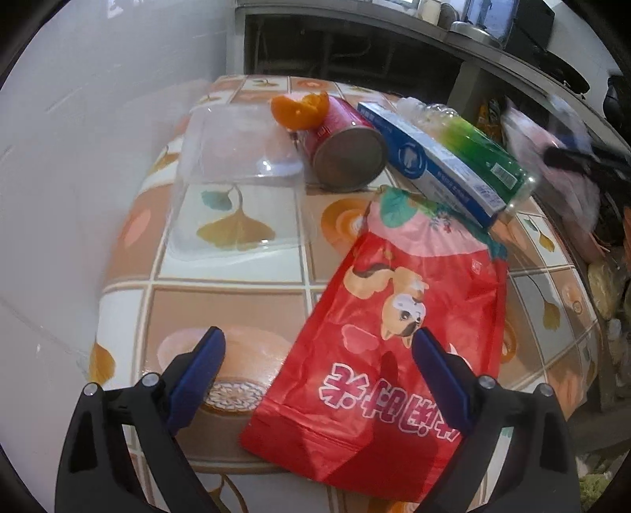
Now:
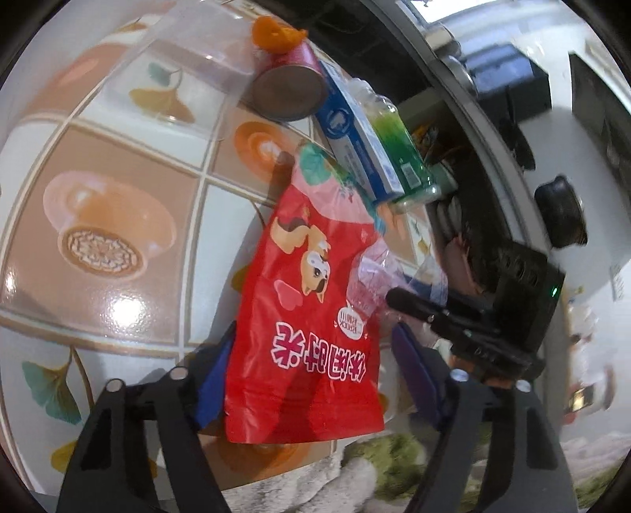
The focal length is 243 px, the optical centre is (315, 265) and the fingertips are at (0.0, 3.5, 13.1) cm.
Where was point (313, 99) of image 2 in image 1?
[375, 154]
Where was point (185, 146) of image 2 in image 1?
[277, 265]
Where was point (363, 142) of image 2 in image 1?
[444, 170]
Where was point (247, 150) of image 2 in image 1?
[340, 238]
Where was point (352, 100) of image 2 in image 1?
[411, 128]
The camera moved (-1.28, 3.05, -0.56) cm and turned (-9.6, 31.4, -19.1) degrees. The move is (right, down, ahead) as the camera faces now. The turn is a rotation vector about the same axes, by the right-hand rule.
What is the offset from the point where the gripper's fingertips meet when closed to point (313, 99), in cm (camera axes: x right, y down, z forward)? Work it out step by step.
In image 1: (375, 154)
Lens distortion: too large to triangulate
Estimated depth ~ 17.8 cm
Right of the camera ~ -0.2 cm
Down from the camera ~ -14.6 cm
From the fingertips = (right, down, depth) - fingertips = (-0.2, -14.6, 17.8) - (0.0, 3.5, 13.1) = (-0.2, -18.1, 4.7) cm
Would closing now pinch that exact spot? no
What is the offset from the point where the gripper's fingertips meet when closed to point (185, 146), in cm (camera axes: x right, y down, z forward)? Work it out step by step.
In image 1: (277, 265)
Lens distortion: too large to triangulate
Estimated depth ~ 12.3 cm
Right of the camera ~ -8.2 cm
Down from the camera ~ -7.5 cm
From the fingertips = (right, down, depth) - fingertips = (-8.2, -7.5, 12.3) - (0.0, 3.5, 13.1) = (-8.2, -11.0, -0.8) cm
Would closing now pinch that exact spot? no
